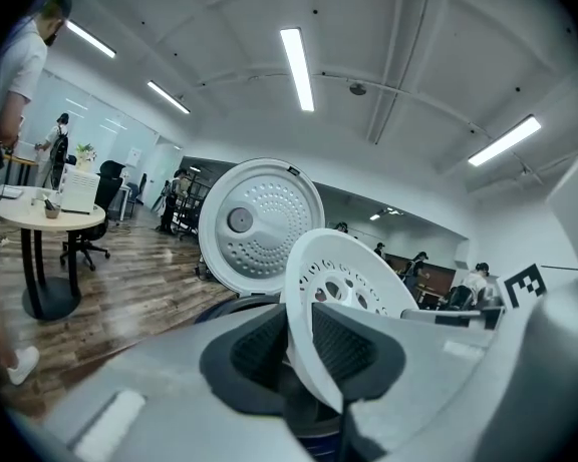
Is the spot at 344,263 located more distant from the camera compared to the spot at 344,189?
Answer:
no
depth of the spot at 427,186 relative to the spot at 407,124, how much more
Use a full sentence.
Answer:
The offset in depth of the spot at 427,186 relative to the spot at 407,124 is 0.46 m.
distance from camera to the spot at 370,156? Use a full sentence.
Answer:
Along the camera's viewing axis, the spot at 370,156 is 2.63 m out.
